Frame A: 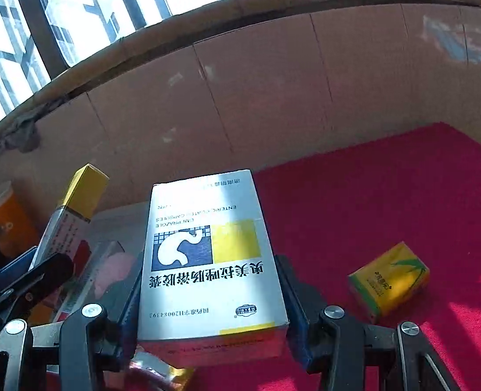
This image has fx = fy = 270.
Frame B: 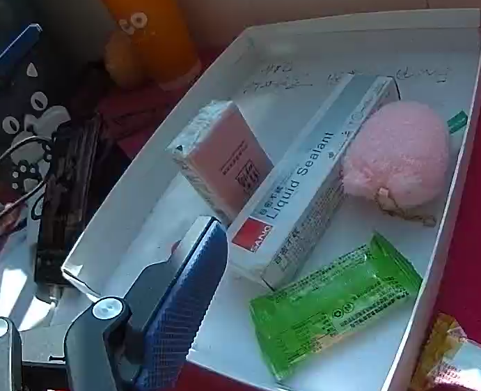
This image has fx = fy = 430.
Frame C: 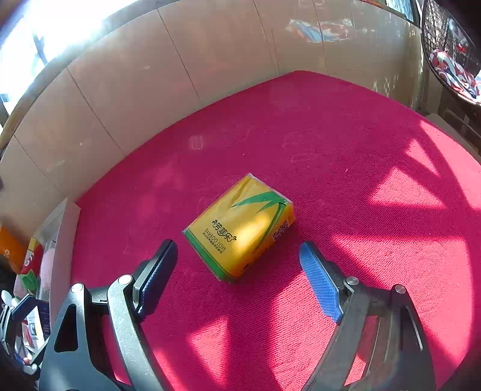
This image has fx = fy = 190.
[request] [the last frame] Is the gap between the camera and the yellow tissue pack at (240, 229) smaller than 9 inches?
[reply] Yes.
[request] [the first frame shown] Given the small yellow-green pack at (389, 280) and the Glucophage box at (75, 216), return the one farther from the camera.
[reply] The small yellow-green pack.
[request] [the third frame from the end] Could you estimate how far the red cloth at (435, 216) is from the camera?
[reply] 11.0 inches.
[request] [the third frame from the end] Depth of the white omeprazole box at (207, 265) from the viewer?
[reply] 3.8 inches.
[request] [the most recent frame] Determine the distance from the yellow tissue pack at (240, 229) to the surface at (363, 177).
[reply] 4.8 inches.
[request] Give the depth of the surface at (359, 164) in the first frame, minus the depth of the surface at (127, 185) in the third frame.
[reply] 6.3 inches.
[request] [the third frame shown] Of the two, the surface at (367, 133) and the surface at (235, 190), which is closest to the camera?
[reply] The surface at (235, 190).
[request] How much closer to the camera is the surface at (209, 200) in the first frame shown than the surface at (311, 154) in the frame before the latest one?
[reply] 6.1 inches.
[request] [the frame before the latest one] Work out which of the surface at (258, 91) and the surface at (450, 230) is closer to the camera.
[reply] The surface at (450, 230).
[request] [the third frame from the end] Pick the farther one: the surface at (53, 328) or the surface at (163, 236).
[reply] The surface at (163, 236).
